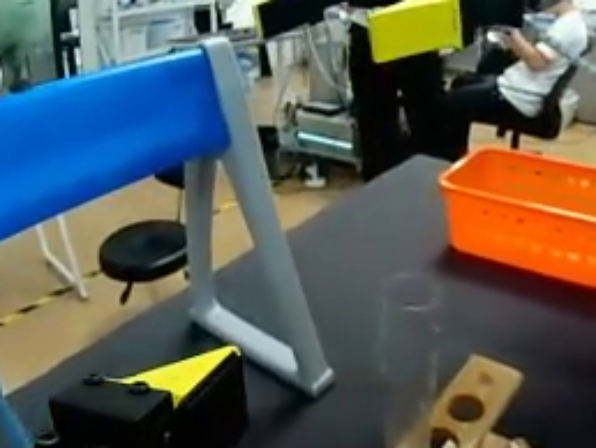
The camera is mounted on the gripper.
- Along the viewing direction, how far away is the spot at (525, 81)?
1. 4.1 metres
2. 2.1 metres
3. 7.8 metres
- 2.
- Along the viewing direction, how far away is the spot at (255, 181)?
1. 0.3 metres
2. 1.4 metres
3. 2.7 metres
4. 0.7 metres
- 1.
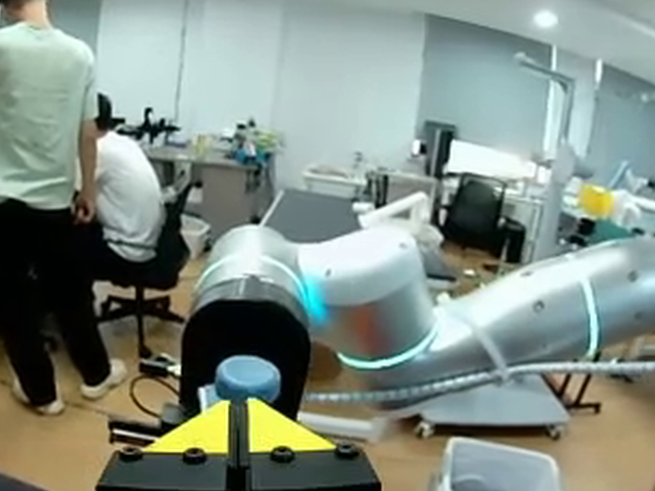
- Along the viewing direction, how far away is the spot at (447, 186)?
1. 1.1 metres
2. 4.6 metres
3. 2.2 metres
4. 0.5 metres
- 2.
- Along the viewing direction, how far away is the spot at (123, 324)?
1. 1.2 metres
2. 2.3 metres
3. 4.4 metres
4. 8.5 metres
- 2.
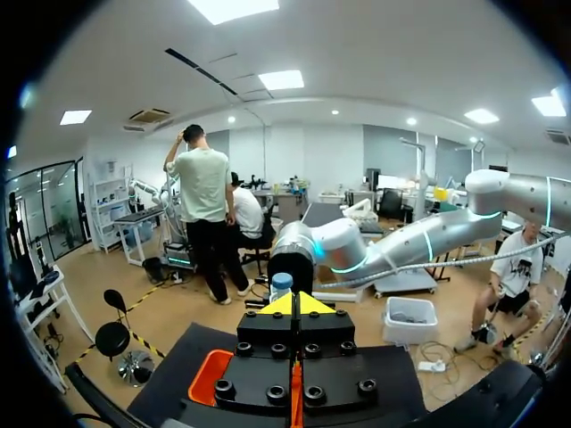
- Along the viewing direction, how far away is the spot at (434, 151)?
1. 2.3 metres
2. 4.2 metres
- 2.
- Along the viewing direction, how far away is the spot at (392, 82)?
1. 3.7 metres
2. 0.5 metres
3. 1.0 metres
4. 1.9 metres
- 4.
